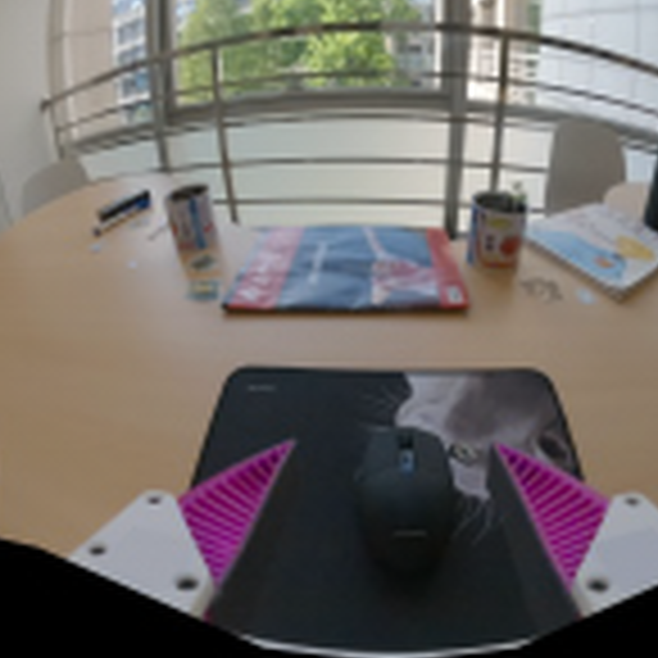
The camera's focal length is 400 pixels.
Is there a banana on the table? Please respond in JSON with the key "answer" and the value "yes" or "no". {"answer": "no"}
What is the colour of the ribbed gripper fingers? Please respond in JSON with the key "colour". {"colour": "magenta"}
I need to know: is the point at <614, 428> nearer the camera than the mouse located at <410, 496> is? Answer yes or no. no
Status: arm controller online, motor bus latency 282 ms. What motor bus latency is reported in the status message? 282 ms
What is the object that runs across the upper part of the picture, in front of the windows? A metal railing
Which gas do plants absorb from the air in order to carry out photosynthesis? Carbon dioxide
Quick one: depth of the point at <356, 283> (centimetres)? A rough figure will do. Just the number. 46
